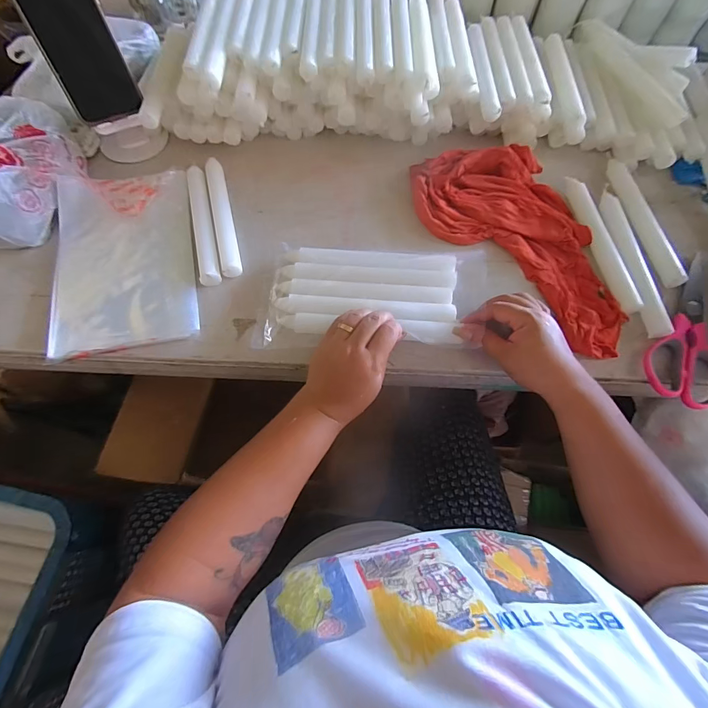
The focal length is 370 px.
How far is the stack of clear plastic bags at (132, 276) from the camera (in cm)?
44.0
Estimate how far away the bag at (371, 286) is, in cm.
41.7
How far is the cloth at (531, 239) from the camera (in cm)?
45.3
